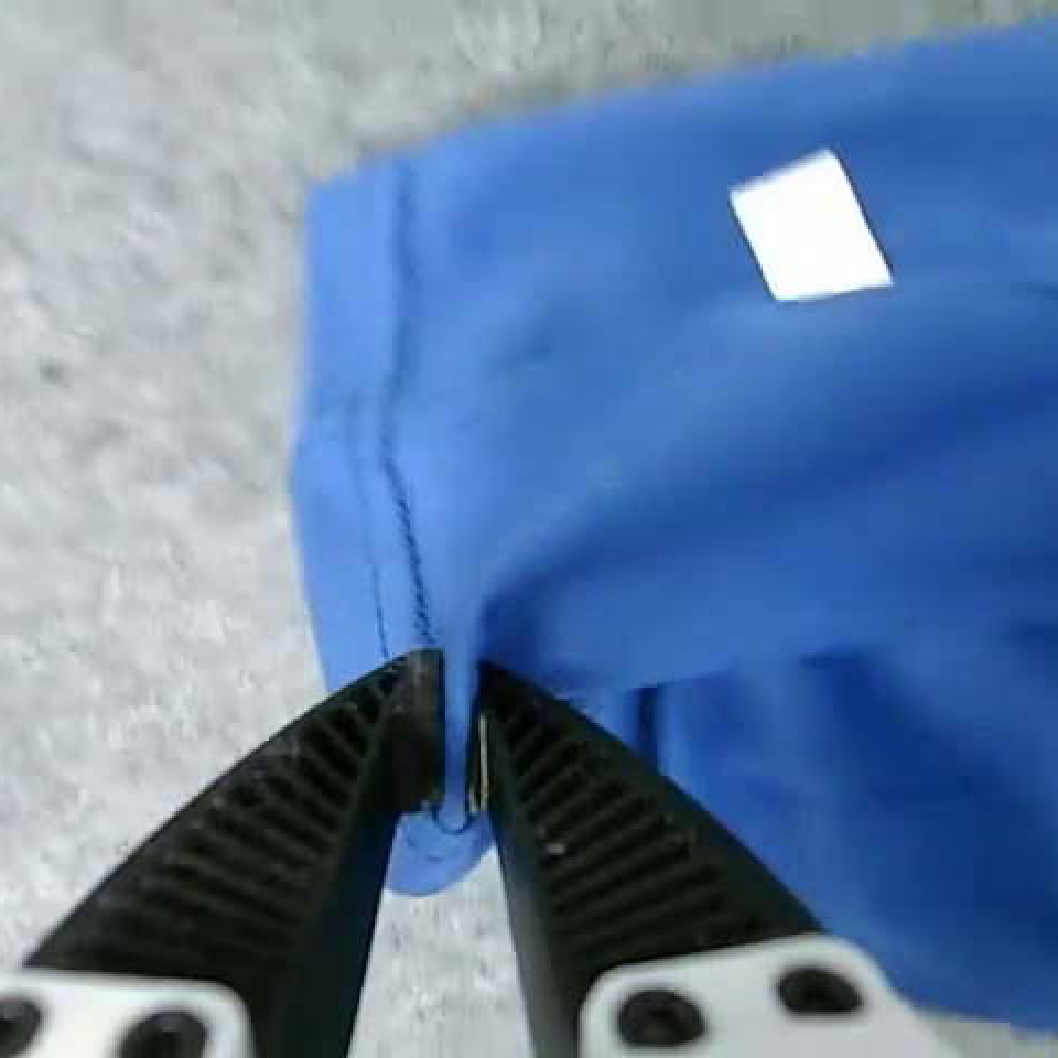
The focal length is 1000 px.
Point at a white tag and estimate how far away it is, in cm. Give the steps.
Position in the image: (810, 228)
Opposite edges: (779, 169), (835, 294)
Apparent size = sqrt((835 - 779)^2 + (294 - 169)^2) = 137 px
True size: about 2.1 cm
Depth = focal length * true size / apparent size = 1000 * 2.1 / 137 = 15.3 cm
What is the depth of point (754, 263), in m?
0.159
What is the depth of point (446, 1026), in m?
0.231
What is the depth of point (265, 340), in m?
0.179
